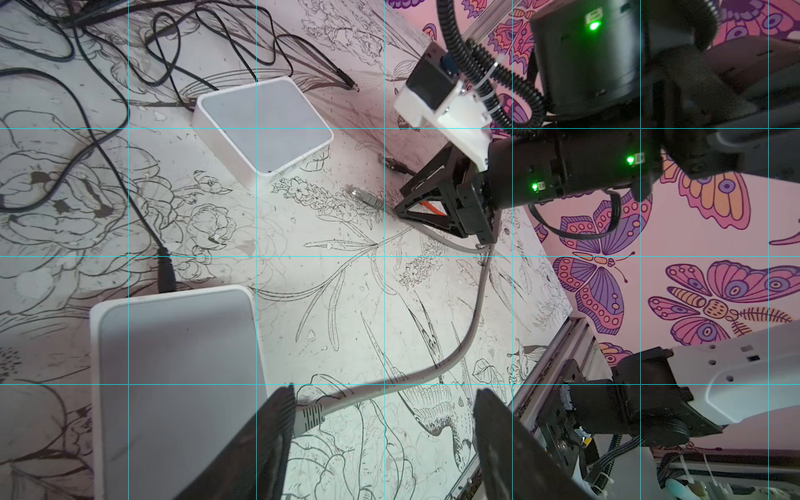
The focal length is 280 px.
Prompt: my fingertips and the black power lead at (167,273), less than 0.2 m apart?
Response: Yes.

